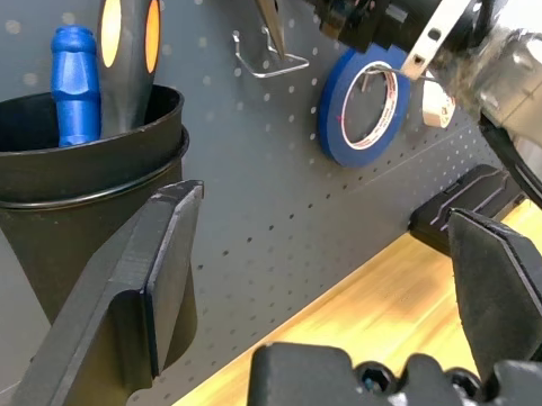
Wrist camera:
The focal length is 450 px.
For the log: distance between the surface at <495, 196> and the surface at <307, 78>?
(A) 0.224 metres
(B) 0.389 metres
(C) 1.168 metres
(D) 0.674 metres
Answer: B
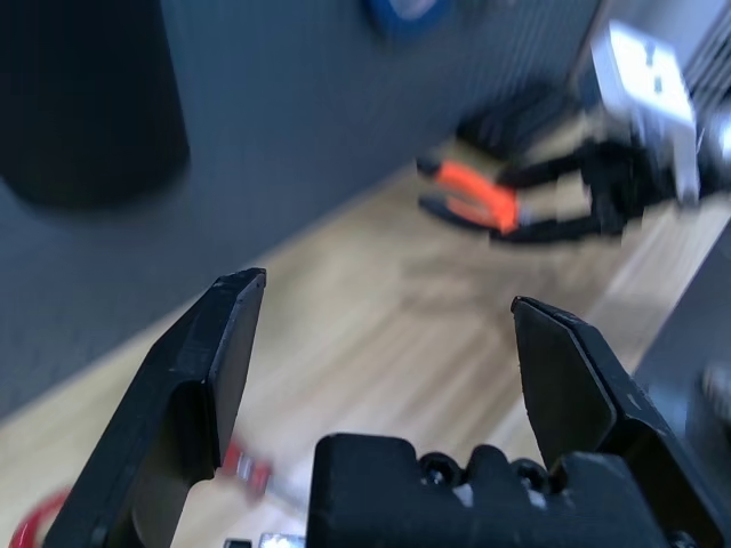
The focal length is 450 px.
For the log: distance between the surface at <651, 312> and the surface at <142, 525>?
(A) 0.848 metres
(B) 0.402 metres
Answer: B
